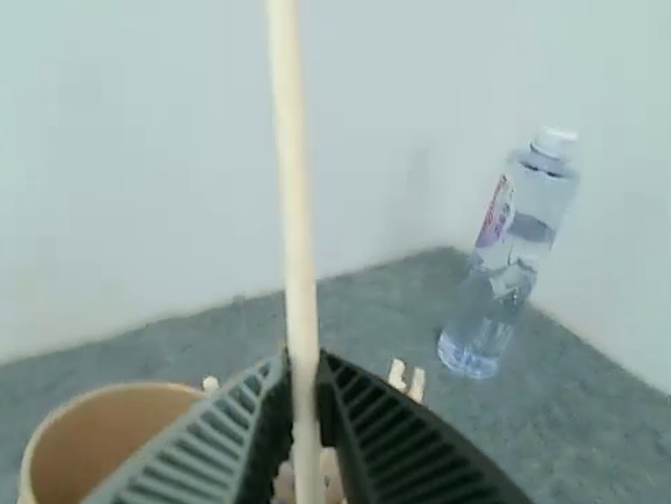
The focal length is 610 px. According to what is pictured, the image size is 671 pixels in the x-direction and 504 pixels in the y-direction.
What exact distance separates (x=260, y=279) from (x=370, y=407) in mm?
505

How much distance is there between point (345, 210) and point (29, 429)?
1.142 feet

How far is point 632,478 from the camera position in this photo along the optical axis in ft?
1.623

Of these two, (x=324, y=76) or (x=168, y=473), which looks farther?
(x=324, y=76)

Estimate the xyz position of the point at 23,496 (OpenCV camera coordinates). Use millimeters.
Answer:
(-89, 70, 179)

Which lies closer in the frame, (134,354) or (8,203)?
(8,203)

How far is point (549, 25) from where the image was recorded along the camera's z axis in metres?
0.643

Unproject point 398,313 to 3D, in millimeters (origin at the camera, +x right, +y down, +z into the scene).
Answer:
(65, 65, 638)

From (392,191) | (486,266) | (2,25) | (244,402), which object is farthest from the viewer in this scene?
(392,191)

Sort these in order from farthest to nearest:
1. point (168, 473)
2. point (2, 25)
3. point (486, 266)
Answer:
point (486, 266), point (2, 25), point (168, 473)

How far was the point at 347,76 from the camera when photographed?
1.836 feet

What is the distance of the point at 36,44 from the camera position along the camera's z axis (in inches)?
15.14

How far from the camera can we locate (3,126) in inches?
15.49

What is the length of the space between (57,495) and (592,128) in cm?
58.7

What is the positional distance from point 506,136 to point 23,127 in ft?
1.640

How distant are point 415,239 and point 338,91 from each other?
0.252 metres

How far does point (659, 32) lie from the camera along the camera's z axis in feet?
1.846

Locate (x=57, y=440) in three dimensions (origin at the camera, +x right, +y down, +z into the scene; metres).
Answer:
(-0.090, 0.061, 0.203)

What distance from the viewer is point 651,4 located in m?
0.563

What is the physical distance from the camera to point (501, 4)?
653mm

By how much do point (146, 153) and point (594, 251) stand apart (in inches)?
18.11

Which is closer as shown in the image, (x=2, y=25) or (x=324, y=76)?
(x=2, y=25)

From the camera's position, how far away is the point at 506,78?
0.689 metres
